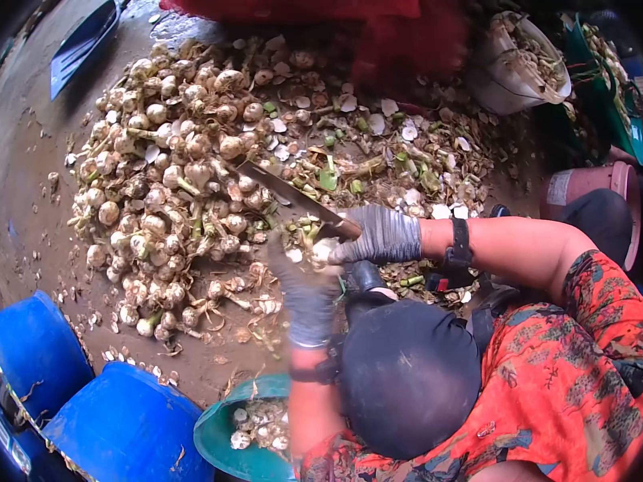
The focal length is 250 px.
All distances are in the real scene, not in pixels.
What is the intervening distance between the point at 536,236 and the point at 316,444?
40.9 centimetres

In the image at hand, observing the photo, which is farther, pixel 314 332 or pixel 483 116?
pixel 483 116

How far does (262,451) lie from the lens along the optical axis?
0.590m

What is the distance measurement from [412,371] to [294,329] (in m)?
0.188

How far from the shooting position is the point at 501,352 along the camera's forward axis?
0.548ft

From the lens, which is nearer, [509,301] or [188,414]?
[509,301]

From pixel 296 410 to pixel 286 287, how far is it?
18.3 centimetres

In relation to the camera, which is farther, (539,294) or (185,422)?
(185,422)

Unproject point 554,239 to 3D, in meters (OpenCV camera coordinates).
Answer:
(0.311, -0.007, 0.219)

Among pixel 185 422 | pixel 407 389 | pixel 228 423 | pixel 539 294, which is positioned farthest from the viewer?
pixel 228 423

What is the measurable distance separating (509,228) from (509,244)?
20 mm

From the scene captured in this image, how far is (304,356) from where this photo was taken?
29.8 centimetres

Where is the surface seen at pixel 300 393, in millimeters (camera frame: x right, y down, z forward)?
(-29, 212, 298)

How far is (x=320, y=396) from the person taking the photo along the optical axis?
29.1 centimetres

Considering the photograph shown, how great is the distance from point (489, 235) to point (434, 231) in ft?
0.239

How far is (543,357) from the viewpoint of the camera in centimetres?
12.6

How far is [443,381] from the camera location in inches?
5.70

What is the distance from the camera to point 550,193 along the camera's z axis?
0.525 meters

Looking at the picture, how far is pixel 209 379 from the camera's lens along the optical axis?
1.935ft

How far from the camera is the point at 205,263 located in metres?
0.563

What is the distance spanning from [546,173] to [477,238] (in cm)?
69.2

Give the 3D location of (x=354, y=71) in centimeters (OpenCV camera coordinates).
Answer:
(7.3, -37.7, 45.4)

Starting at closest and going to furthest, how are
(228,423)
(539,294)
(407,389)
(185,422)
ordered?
(407,389), (539,294), (185,422), (228,423)
